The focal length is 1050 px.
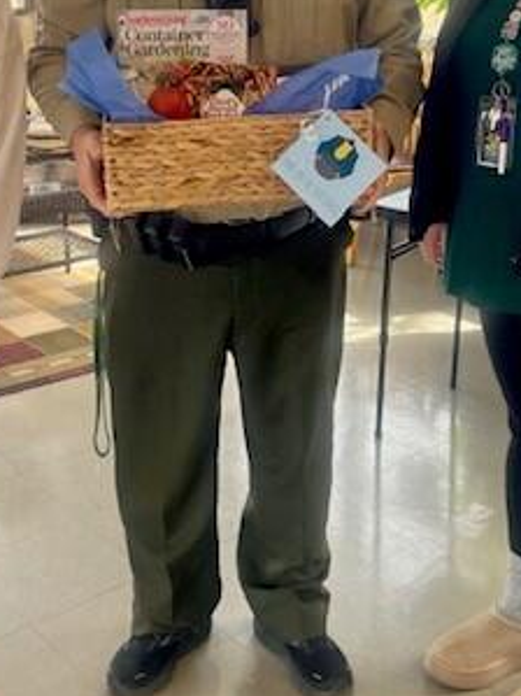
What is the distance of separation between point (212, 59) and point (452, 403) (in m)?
1.80

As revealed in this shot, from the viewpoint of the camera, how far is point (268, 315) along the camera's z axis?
5.49ft

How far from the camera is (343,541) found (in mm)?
2355

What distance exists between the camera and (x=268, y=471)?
71.3 inches

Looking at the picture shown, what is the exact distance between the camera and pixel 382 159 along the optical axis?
57.7 inches

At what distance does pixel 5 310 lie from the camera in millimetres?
3712

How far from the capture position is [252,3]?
1.51 m

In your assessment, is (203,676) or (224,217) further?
(203,676)

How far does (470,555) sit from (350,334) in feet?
4.42

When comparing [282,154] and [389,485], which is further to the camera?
[389,485]

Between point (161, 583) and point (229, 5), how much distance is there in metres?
0.98

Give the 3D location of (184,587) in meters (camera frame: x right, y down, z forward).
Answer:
(-0.13, 0.41, 1.92)

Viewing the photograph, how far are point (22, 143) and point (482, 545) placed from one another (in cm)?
136

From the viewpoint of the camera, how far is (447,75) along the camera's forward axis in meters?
1.60

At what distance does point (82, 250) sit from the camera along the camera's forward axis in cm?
433

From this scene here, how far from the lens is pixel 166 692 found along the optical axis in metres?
1.89

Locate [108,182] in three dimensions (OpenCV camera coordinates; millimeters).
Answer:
(-199, -216, 1351)

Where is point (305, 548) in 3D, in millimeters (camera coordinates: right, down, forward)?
(79, 340, 1878)

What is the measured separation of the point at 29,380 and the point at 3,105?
5.57 feet

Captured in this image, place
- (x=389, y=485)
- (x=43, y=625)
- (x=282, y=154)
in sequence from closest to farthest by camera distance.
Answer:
(x=282, y=154) → (x=43, y=625) → (x=389, y=485)

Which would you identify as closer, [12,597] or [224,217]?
[224,217]

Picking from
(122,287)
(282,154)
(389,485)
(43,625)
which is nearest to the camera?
(282,154)

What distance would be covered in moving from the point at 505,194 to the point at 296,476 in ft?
1.98
